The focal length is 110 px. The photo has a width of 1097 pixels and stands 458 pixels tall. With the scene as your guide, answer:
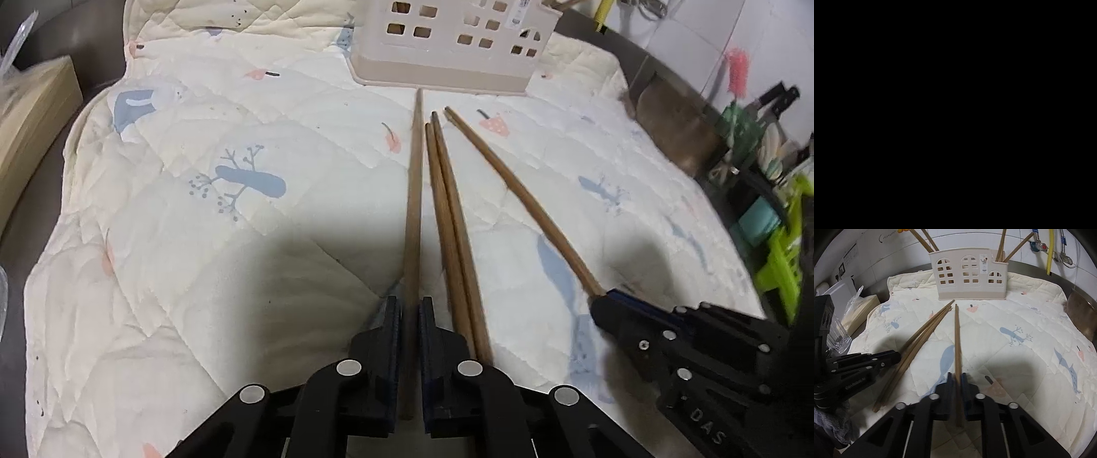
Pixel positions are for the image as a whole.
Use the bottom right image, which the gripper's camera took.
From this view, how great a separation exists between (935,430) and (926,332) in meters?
0.156

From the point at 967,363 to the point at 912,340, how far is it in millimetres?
105

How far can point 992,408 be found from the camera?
6.3cm

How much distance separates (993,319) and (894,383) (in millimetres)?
200

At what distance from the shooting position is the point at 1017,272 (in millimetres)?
264

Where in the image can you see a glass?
[839,336]

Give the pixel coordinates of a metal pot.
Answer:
(1081,319)

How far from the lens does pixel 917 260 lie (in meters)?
0.302

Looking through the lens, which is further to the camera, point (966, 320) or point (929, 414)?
point (966, 320)

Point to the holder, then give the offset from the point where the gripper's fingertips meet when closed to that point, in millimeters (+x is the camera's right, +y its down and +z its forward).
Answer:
(969, 276), offset (34, -210, 89)

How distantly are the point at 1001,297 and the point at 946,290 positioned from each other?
15.0cm

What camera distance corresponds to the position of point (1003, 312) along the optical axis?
0.684 ft

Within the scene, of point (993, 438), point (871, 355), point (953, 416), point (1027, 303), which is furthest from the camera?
point (1027, 303)

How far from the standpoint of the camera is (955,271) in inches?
8.39

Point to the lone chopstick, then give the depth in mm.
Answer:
(957, 338), 168 mm

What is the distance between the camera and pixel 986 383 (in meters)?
0.117

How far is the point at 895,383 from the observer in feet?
0.422

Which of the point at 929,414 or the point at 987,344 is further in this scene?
the point at 987,344

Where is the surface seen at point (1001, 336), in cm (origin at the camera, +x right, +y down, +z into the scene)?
(7.5, -2.0, 16.4)

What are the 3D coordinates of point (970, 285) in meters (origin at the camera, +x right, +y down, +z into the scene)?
(0.039, -0.158, 0.237)

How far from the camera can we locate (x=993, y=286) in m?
0.230
